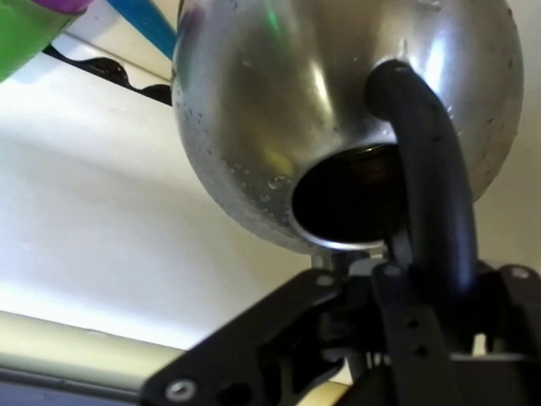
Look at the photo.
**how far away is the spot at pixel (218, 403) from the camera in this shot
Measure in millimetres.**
I'd estimate 86 millimetres.

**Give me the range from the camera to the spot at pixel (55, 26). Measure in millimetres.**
I'd estimate 295 millimetres.

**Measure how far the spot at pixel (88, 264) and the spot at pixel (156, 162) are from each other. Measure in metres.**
Looks like 0.106 metres.

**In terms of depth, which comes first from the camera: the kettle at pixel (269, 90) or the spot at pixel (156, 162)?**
The kettle at pixel (269, 90), by the look of it.

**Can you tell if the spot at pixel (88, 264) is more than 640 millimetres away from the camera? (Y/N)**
N

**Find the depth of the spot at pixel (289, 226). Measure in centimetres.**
Approximately 17.7 centimetres.

